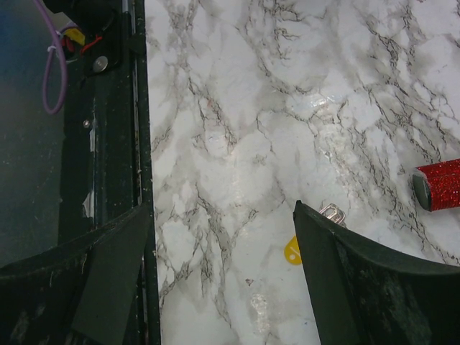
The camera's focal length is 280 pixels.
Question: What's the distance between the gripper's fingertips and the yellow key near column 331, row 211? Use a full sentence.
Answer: From the fingertips, the distance to the yellow key near column 331, row 211 comes to 16.8 centimetres.

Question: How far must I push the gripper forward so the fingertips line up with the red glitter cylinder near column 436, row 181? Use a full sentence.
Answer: Moving straight along its axis, the tool tip reaches the level of the red glitter cylinder near column 436, row 181 after 5.7 centimetres.

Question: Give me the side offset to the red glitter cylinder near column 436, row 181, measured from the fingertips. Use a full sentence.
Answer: The arm's lateral step to align the jaws with the red glitter cylinder near column 436, row 181 is 17.0 centimetres to the right.

